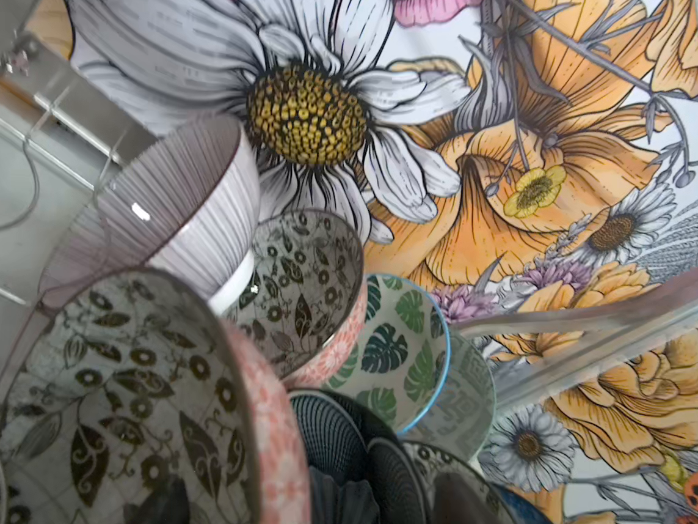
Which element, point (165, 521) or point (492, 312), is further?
point (492, 312)

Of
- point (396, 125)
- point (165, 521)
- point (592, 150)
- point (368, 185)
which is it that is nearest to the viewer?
point (165, 521)

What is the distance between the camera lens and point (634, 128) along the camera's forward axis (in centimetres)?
42.7

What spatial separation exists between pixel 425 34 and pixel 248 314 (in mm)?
238

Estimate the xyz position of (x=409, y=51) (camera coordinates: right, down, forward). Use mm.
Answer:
(46, -154, 327)

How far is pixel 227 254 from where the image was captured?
167 mm

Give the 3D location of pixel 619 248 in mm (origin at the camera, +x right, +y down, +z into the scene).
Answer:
(334, -15, 545)

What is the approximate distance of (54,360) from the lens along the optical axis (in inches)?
5.29

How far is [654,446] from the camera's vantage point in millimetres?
592

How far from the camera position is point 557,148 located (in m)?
0.422

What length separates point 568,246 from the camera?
1.712ft

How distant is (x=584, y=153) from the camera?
0.432m

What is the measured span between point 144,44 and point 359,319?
0.239 m

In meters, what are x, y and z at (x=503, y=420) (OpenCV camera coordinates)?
(0.257, 0.251, 0.718)

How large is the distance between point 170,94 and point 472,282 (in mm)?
398

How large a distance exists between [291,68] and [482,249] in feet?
0.973

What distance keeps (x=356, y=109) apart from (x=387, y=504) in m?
0.278

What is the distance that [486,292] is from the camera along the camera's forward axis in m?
0.550

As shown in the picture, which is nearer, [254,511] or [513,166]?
[254,511]

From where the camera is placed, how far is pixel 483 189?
43.5 centimetres

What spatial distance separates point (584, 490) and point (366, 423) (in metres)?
0.603

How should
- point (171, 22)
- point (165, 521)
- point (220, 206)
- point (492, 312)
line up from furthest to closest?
point (492, 312), point (171, 22), point (220, 206), point (165, 521)

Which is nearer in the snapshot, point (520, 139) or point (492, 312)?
point (520, 139)
